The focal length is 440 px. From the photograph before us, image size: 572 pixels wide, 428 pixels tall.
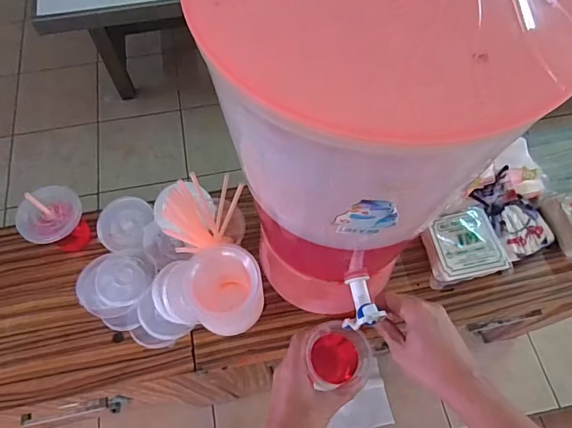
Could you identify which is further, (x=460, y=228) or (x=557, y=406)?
(x=557, y=406)

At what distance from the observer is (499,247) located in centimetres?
66.9

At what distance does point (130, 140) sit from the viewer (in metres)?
1.529

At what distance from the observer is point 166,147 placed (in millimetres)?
1517

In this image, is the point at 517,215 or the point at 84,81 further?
the point at 84,81

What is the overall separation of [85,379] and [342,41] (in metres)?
0.601

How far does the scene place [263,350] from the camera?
26.34 inches

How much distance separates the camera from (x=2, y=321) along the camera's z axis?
670 millimetres

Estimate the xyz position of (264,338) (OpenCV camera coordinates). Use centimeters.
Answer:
(-3.3, 19.2, 67.4)

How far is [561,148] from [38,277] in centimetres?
94.1

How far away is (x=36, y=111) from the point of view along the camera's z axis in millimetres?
1598

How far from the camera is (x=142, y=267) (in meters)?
0.666

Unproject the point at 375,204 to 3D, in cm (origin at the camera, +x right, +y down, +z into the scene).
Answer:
(6.5, -0.7, 31.6)

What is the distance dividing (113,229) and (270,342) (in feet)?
1.013

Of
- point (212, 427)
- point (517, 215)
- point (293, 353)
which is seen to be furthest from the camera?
point (212, 427)

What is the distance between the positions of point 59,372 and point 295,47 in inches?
23.40

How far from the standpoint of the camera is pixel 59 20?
4.120 ft

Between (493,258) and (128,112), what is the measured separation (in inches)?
53.56

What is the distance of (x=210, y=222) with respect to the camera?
0.668 m

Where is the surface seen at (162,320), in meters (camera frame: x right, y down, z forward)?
(-0.181, 0.156, 0.641)

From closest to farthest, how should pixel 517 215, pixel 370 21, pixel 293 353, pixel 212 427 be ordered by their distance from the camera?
1. pixel 370 21
2. pixel 293 353
3. pixel 517 215
4. pixel 212 427

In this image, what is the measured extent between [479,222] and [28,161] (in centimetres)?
144.5
